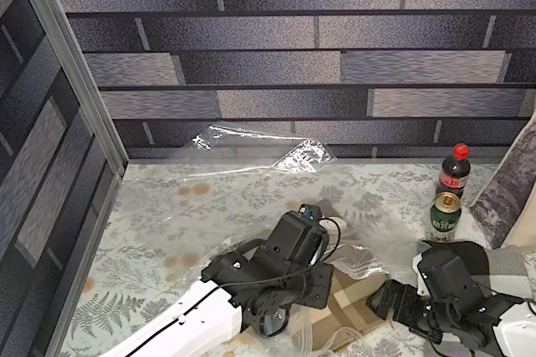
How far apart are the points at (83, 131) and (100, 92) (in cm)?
9.6
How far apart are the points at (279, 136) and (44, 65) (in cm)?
50.4
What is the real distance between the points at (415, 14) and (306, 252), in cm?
60.5
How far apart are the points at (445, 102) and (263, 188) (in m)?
0.475
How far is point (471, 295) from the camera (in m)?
0.715
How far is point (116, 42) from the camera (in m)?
1.020
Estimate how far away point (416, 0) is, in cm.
96.8
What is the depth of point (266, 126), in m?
1.196
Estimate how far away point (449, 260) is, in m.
0.713
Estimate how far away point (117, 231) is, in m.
1.108
